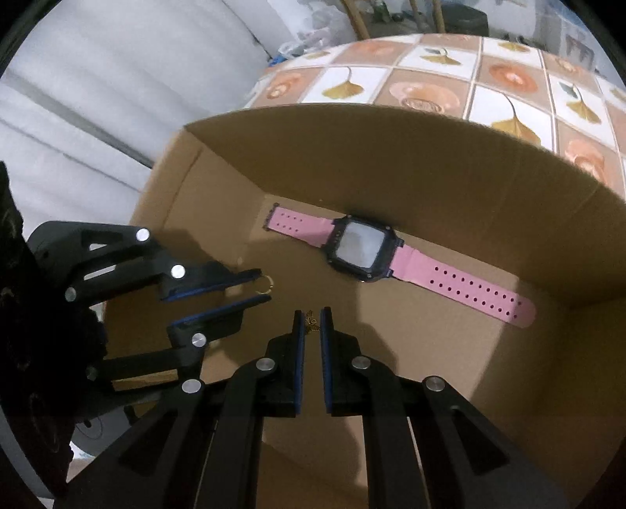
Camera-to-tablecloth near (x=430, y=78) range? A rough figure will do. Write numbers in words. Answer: Eighteen centimetres.
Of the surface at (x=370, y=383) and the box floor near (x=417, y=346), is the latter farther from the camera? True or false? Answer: True.
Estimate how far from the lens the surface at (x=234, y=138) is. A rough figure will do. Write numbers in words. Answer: Thirteen centimetres.
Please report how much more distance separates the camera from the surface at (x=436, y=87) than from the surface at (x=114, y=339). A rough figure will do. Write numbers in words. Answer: Four centimetres.
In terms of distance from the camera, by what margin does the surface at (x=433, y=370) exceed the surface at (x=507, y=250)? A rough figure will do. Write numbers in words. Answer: Three centimetres.
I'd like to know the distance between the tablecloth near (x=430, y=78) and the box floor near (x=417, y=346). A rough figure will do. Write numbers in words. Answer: Twenty-six centimetres.
